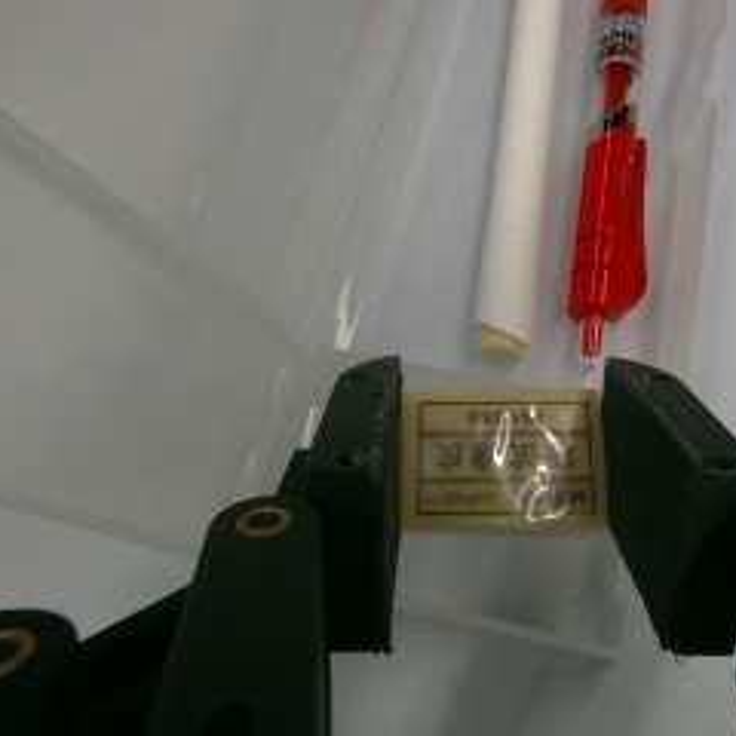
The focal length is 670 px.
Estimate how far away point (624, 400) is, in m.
0.09
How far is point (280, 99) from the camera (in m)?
0.18
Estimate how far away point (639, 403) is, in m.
0.09
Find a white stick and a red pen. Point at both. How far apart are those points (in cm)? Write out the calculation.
White stick: pixel (510, 259), depth ≈ 14.5 cm
Red pen: pixel (608, 265), depth ≈ 14.4 cm
Offset in the image plane ≈ 2.1 cm
Depth offset = 14.5 − 14.4 = 0.1 cm
Distance = √(offset in the image plane² + depth offset²) = √(2.1² + 0.1²) = 2.1 cm
